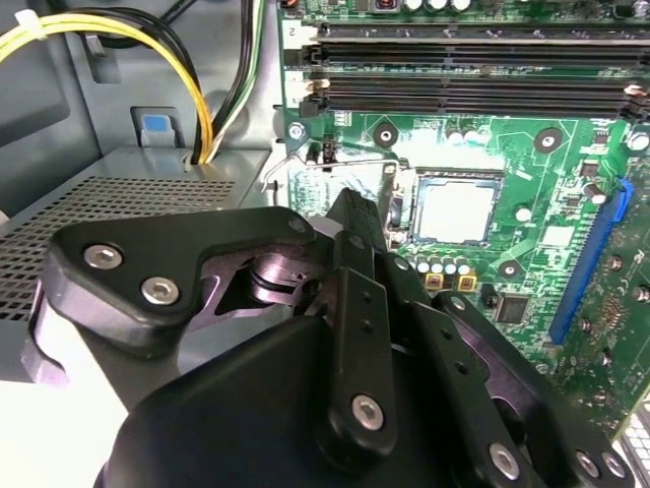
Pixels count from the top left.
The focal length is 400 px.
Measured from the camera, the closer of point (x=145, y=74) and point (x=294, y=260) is point (x=294, y=260).
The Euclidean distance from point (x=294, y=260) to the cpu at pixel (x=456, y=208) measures 12 centimeters.
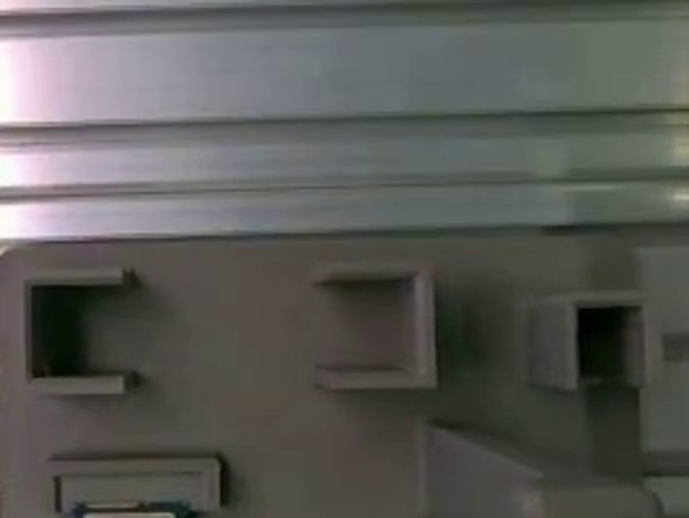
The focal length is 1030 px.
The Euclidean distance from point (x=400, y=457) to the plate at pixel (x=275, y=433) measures 4 centimeters.
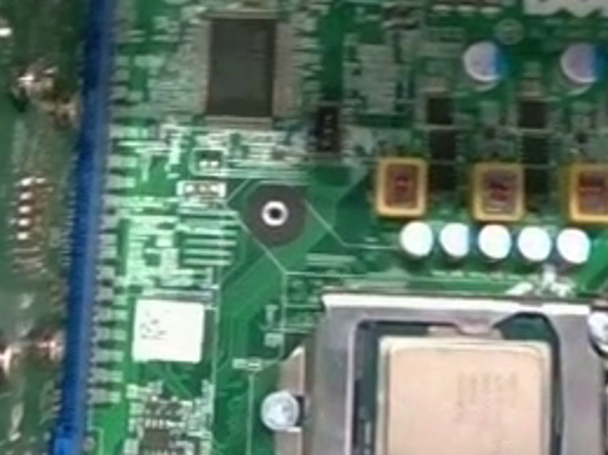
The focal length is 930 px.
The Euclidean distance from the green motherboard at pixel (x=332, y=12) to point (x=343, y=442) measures 8 centimeters.
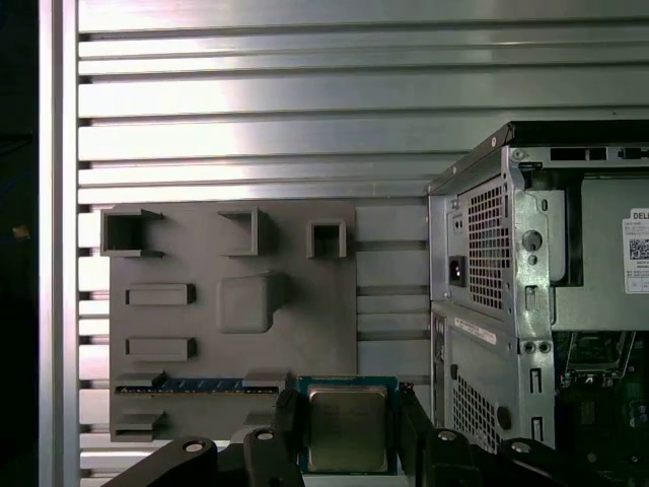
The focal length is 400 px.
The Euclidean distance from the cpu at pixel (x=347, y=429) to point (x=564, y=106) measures 36 centimeters.
